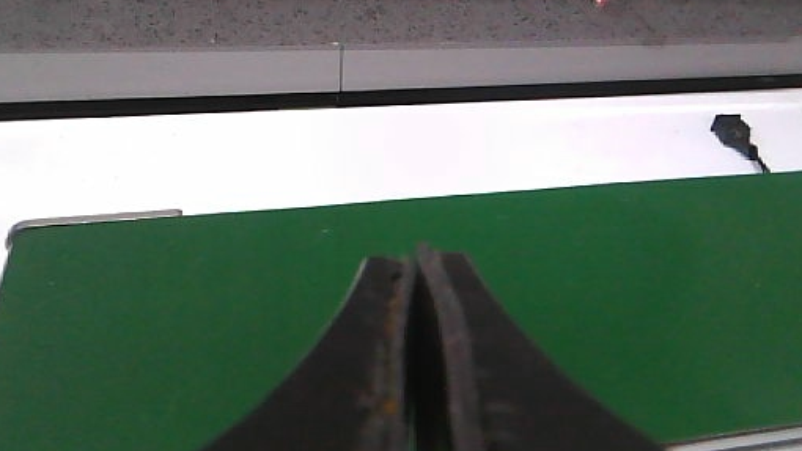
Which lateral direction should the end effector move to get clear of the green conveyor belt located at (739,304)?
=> left
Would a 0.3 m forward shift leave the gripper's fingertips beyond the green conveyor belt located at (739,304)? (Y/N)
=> Y
